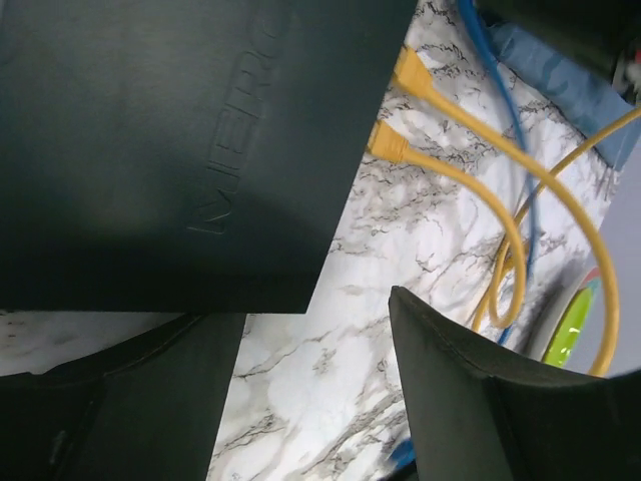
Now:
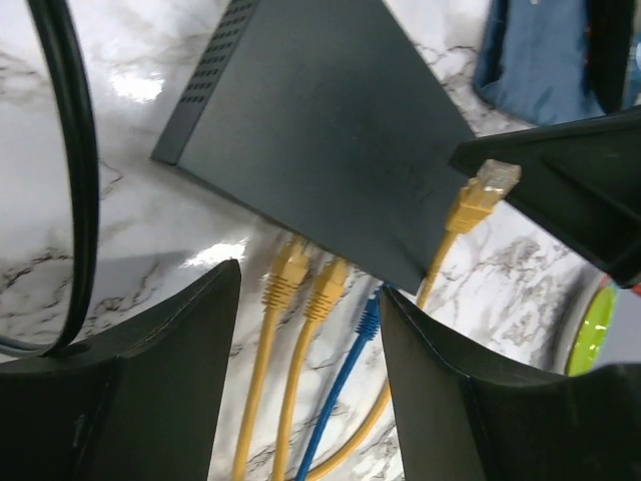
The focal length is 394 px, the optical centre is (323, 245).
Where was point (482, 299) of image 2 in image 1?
[459, 295]
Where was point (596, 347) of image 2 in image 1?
[567, 350]
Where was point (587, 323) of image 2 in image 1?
[563, 324]
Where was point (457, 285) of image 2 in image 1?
[433, 277]
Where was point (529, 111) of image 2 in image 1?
[537, 71]
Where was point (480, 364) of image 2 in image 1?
on the gripper
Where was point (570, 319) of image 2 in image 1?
[546, 320]
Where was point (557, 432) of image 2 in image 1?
on the gripper
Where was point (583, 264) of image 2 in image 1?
[565, 262]
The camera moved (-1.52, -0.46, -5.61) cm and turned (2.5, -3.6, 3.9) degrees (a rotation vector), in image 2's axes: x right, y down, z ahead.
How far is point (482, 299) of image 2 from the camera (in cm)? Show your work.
Match in image 1: (459, 295)
Lens distortion: small
With the camera's turn undone = (459, 295) rotated by (-2.5, 3.6, -3.9) degrees = (492, 303)
Parallax in x = 492 - 482 = 10 px
Pixels from centre = 492 - 323 = 169 px
Depth = (focal length · move right - pixels from centre · move ahead) / parallax = (394 · (-1.52) - 169 · (-5.61)) / 10 = (-598.88 - (-948.09)) / 10 = 349.21 / 10 = 34.9 cm
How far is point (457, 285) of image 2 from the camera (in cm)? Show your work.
Match in image 1: (433, 277)
Lens distortion: small
With the camera's turn undone = (433, 277) rotated by (-2.5, 3.6, -3.9) degrees = (463, 287)
Parallax in x = 463 - 457 = 6 px, too small to triangulate
Depth ≈ 31.1 cm
